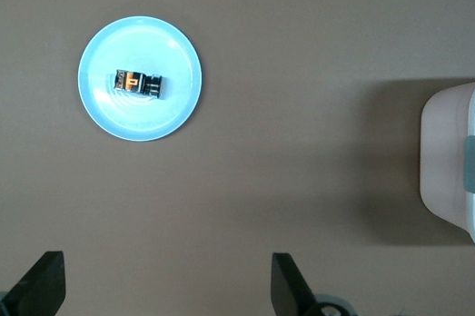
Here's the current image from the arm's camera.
Query: To drop the orange switch out of the shot soonest, which way should the camera pan, left or right?
Result: right
Query: Would the test x < width / 2 evaluate to true for the orange switch?
Result: yes
